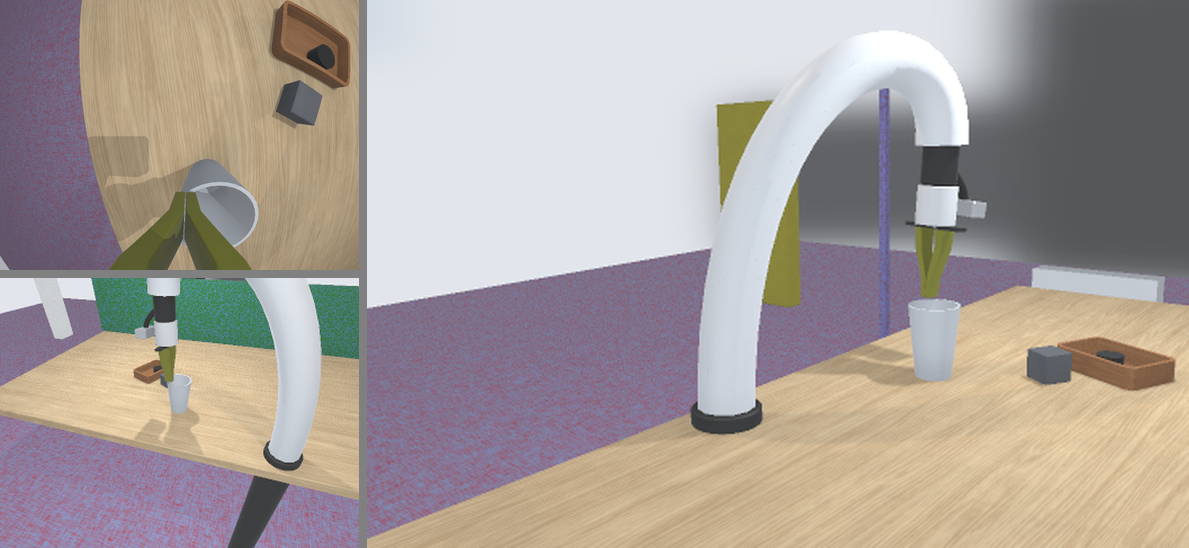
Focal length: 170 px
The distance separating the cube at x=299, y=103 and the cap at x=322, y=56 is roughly 3.6 inches.
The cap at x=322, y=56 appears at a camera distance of 6.4 inches.
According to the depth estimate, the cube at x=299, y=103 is 6.6 inches from the camera.
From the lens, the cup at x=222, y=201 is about 7.8 inches away.
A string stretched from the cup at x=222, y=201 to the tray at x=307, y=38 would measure 10.9 inches.
